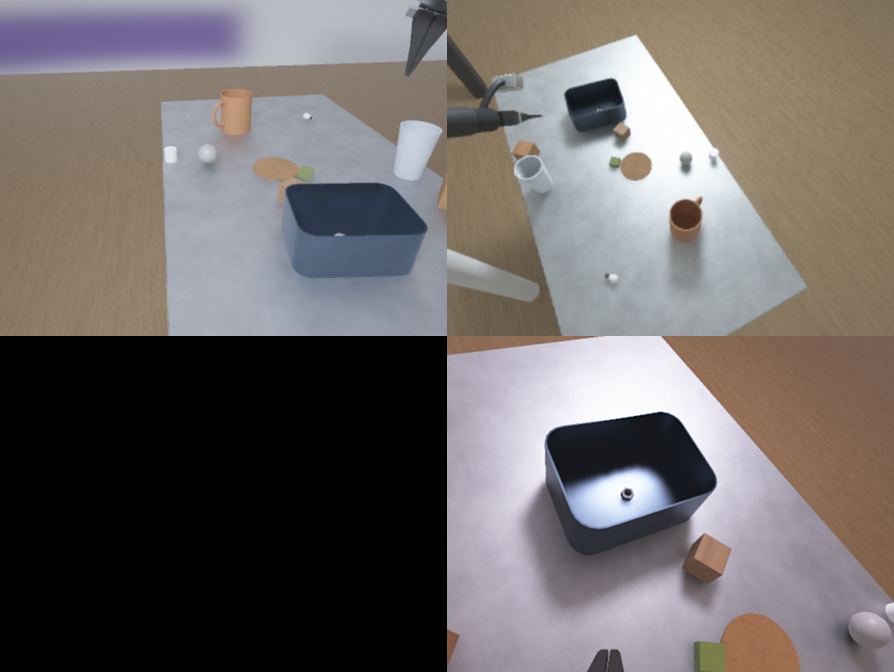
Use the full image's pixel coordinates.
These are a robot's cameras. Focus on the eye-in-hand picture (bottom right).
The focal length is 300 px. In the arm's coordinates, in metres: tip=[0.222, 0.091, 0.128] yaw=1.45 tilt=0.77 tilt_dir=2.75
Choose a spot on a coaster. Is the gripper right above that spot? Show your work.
Coaster: pixel (758, 646)
Where the gripper would land if lowered vertically: (570, 669)
Offset right in the image ~ 0.208 m
Offset up in the image ~ 0.024 m
Image right, in the arm's axes = (cos(yaw), sin(yaw)) = (cos(1.45), sin(1.45)) = (0.121, 0.993)
Image up, in the arm's axes = (-sin(yaw), cos(yaw)) = (-0.993, 0.121)
Move = offset right * image right + offset up * image up = 0.208 * (0.121, 0.993) + 0.024 * (-0.993, 0.121) = (0.001, 0.209) m
Target = tip + move = (0.222, 0.091) + (0.001, 0.209) = (0.223, 0.300) m
Length of the move = sqrt(0.001**2 + 0.209**2) = 0.209 m
Lined up (within 0.02 m)? 0.209 >= 0.02, so no
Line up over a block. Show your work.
Block: pixel (708, 657)
Where the gripper would land if lowered vertically: (570, 669)
Offset right in the image ~ 0.139 m
Offset up in the image ~ 0.011 m
Image right, in the arm's axes = (cos(yaw), sin(yaw)) = (cos(1.45), sin(1.45)) = (0.121, 0.993)
Image up, in the arm's axes = (-sin(yaw), cos(yaw)) = (-0.993, 0.121)
Move = offset right * image right + offset up * image up = 0.139 * (0.121, 0.993) + 0.011 * (-0.993, 0.121) = (0.006, 0.139) m
Target = tip + move = (0.222, 0.091) + (0.006, 0.139) = (0.228, 0.230) m
Length of the move = sqrt(0.006**2 + 0.139**2) = 0.139 m
Lined up before the move (within 0.02 m)? 0.139 >= 0.02, so no
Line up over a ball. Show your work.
Ball: pixel (870, 630)
Where the gripper would land if lowered vertically: (570, 669)
Offset right in the image ~ 0.343 m
Offset up in the image ~ 0.042 m
Image right, in the arm's axes = (cos(yaw), sin(yaw)) = (cos(1.45), sin(1.45)) = (0.121, 0.993)
Image up, in the arm's axes = (-sin(yaw), cos(yaw)) = (-0.993, 0.121)
Move = offset right * image right + offset up * image up = 0.343 * (0.121, 0.993) + 0.042 * (-0.993, 0.121) = (0.000, 0.346) m
Target = tip + move = (0.222, 0.091) + (0.000, 0.346) = (0.222, 0.437) m
Length of the move = sqrt(0.000**2 + 0.346**2) = 0.346 m
Lined up before the move (within 0.02 m)? 0.346 >= 0.02, so no
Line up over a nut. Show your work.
Nut: pixel (629, 492)
Where the gripper would land if lowered vertically: (570, 669)
Offset right in the image ~ 0.051 m
Offset up in the image ~ 0.206 m
Image right, in the arm's axes = (cos(yaw), sin(yaw)) = (cos(1.45), sin(1.45)) = (0.121, 0.993)
Image up, in the arm's axes = (-sin(yaw), cos(yaw)) = (-0.993, 0.121)
Move = offset right * image right + offset up * image up = 0.051 * (0.121, 0.993) + 0.206 * (-0.993, 0.121) = (-0.198, 0.076) m
Target = tip + move = (0.222, 0.091) + (-0.198, 0.076) = (0.024, 0.167) m
Length of the move = sqrt((-0.198)**2 + 0.076**2) = 0.212 m
Lined up before the move (within 0.02 m)? 0.212 >= 0.02, so no
